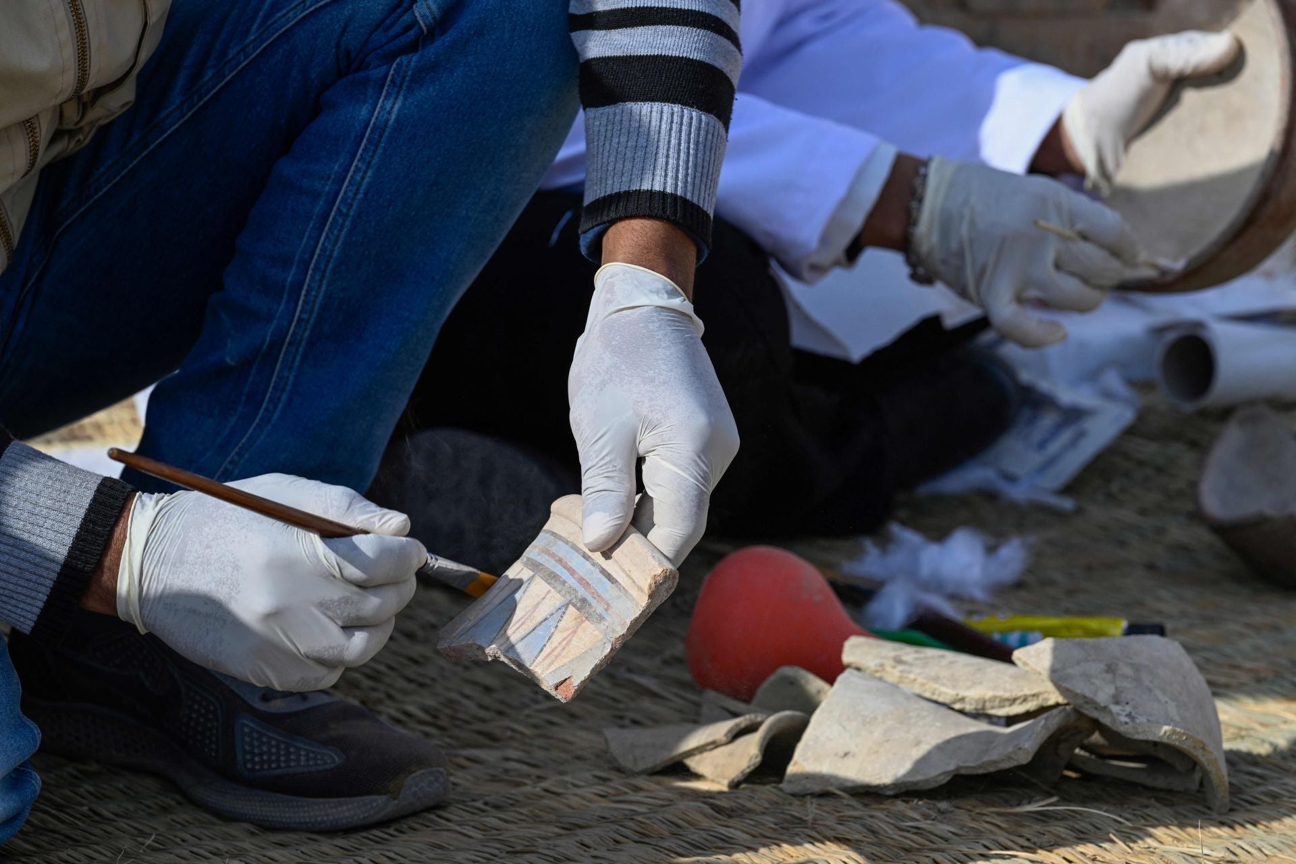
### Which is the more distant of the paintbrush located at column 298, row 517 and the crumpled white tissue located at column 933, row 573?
the crumpled white tissue

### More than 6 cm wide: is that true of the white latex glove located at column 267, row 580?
yes

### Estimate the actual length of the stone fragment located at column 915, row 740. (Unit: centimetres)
17.0 cm

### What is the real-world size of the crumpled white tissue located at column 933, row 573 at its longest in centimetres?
15.4 cm

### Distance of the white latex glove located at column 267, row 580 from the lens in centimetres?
99.2 cm

